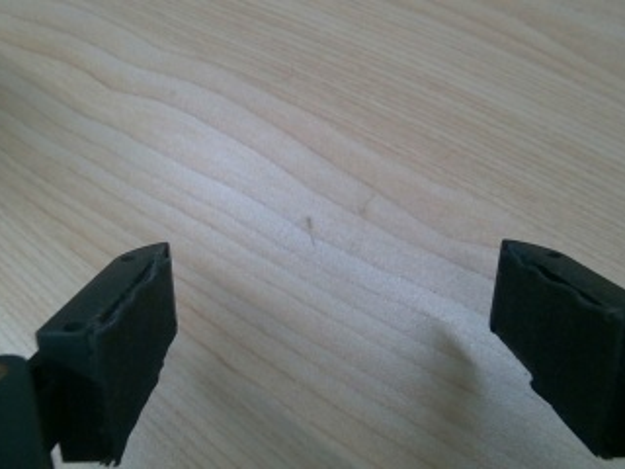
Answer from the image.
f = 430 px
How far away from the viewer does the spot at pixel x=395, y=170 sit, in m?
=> 0.142
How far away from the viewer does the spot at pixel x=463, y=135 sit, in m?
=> 0.150
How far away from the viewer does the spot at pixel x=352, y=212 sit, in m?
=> 0.133
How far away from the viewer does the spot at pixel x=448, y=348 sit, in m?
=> 0.114
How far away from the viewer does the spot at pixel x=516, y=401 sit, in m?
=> 0.108
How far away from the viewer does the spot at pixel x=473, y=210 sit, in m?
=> 0.135
